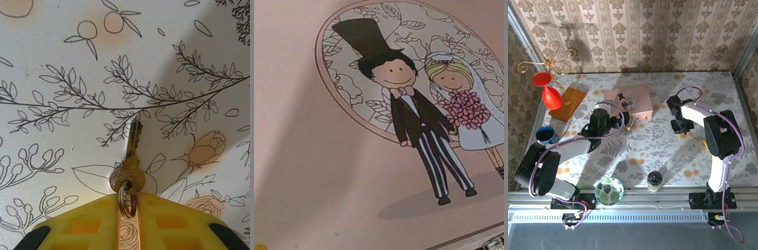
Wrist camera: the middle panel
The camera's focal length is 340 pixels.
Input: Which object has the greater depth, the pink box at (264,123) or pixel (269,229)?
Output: The pink box at (264,123) sits farther back.
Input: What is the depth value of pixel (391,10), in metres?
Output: Roughly 0.222 metres.
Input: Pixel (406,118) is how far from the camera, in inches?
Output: It's 6.8 inches away.
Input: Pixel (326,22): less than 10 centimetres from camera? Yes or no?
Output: no
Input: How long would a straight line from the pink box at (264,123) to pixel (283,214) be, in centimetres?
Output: Estimated: 4.2 centimetres.
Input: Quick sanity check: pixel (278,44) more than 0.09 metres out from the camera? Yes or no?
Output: yes
